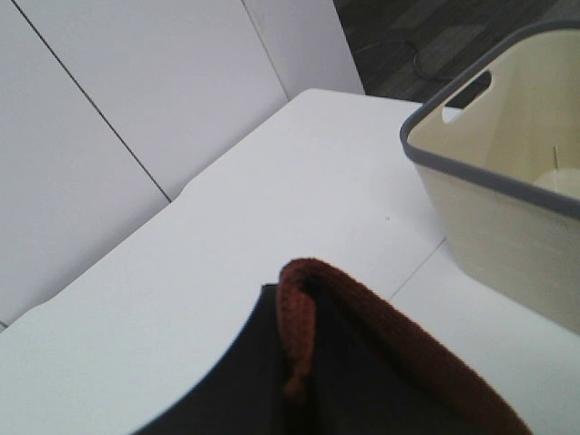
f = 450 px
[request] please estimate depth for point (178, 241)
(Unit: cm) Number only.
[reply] 88.2
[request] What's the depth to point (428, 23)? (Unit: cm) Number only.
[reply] 290.0
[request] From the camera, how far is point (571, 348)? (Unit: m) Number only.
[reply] 0.446
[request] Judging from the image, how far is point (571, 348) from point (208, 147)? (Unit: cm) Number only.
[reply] 83.8
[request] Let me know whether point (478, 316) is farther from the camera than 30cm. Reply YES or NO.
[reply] YES
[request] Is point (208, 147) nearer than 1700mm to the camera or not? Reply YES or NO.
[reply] YES
